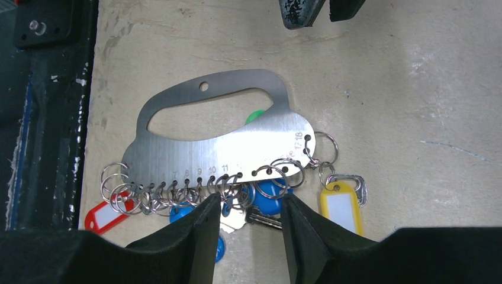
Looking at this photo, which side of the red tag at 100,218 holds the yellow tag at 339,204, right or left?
right
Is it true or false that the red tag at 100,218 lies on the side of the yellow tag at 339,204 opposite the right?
true
